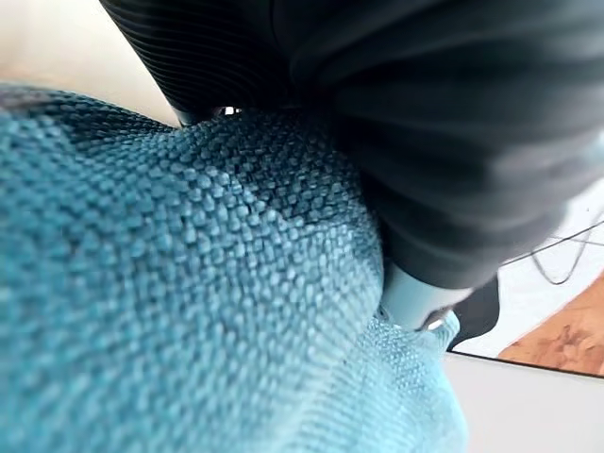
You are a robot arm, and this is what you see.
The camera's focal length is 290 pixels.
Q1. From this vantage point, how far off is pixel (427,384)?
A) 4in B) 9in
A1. A

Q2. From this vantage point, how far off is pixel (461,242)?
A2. 3in

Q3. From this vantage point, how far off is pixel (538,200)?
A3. 2in

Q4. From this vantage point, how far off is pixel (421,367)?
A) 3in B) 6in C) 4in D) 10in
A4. C

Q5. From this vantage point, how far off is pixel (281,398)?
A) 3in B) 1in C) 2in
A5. C

